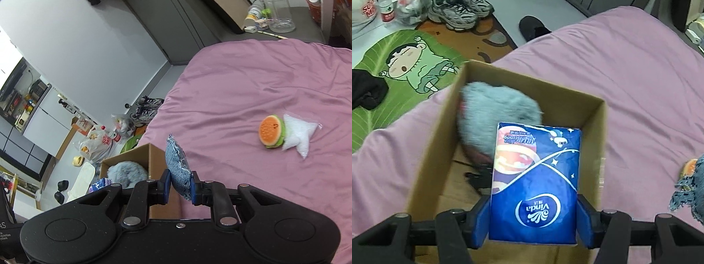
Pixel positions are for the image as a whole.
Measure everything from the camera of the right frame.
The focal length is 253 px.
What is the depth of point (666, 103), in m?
0.39
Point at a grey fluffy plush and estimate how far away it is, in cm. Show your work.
Pixel: (496, 114)
Edges: (460, 139), (519, 91)
Size in the image = √((519 - 460)² + (139 - 91)²) = 76 px
True size ≈ 7.2 cm
Depth = focal length × true size / size in the image = 253 × 7.2 / 76 = 24.0 cm
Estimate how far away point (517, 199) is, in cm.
13.1
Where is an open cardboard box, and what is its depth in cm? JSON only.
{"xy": [428, 158], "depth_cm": 19.4}
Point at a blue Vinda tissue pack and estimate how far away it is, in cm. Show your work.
Pixel: (537, 182)
Edges: (531, 244), (539, 126)
Size in the image = √((539 - 531)² + (244 - 126)²) = 118 px
True size ≈ 6.5 cm
Depth = focal length × true size / size in the image = 253 × 6.5 / 118 = 13.9 cm
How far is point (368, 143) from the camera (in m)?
0.27
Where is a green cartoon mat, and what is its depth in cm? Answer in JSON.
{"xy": [401, 73], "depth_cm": 81.4}
